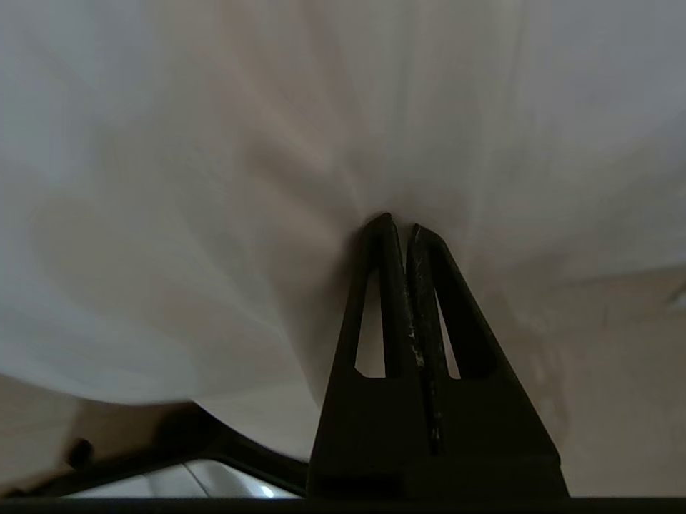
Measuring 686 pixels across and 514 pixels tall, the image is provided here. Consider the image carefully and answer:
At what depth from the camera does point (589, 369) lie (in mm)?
629

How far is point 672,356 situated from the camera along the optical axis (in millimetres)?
613

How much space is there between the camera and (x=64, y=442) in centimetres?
71.6

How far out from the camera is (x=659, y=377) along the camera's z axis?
617mm

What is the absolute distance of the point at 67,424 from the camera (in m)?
0.704

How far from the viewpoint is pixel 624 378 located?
0.624 metres
